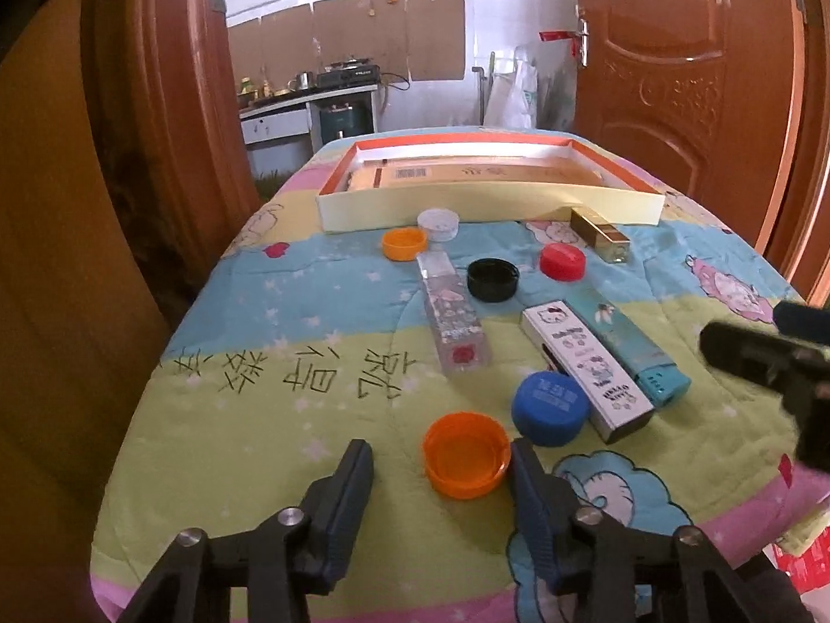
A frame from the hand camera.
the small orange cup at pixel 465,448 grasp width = 2.9 cm
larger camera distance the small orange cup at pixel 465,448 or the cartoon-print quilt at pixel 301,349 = the cartoon-print quilt
